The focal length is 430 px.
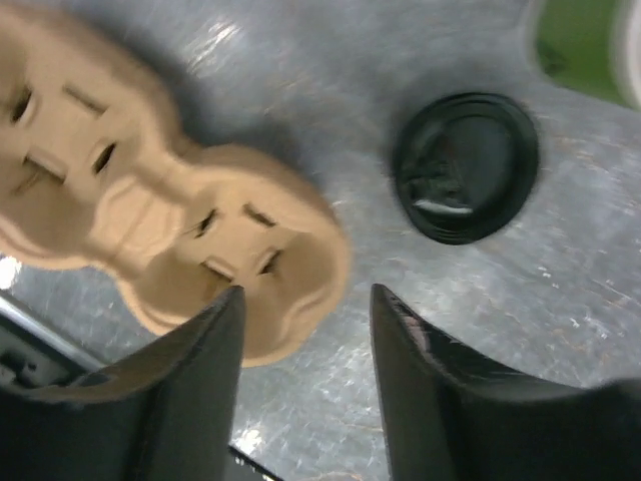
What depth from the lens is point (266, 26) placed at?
0.247 meters

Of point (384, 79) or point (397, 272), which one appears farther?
point (397, 272)

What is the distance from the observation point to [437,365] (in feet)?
0.268

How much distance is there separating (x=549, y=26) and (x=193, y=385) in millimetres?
262

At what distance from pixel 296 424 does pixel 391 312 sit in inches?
11.47

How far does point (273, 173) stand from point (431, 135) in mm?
111

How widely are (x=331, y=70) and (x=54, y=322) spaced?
10.21 inches

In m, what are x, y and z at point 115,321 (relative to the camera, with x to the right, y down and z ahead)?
(-0.150, 0.059, 0.311)

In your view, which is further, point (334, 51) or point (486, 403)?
point (334, 51)

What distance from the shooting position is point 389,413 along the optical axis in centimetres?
11.1

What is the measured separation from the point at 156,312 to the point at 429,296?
19.9 centimetres

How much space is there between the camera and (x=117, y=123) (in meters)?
0.221

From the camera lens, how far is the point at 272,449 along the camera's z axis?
1.238 ft

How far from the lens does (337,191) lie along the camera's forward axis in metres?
0.291

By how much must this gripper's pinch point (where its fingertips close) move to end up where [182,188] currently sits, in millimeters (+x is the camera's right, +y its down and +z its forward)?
(-61, -44, 58)

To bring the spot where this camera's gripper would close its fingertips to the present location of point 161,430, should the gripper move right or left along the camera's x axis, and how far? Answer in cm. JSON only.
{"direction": "left", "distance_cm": 1.9}

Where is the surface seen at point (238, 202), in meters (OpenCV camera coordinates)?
(-0.048, -0.022, 0.254)

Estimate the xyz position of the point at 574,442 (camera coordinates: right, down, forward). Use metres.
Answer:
(0.023, 0.019, 0.040)

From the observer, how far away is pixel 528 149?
0.885 ft

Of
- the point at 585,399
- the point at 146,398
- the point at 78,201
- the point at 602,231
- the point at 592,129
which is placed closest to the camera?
the point at 585,399

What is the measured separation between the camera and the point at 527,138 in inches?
10.52

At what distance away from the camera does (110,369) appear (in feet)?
0.267

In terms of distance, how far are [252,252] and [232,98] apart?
9.3 centimetres

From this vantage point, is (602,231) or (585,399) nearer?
(585,399)

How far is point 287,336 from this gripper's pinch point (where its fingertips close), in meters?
0.098

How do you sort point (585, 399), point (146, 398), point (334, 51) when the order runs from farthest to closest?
point (334, 51), point (146, 398), point (585, 399)

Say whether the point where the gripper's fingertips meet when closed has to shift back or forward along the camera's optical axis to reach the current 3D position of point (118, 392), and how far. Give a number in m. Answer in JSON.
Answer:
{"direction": "back", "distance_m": 0.086}
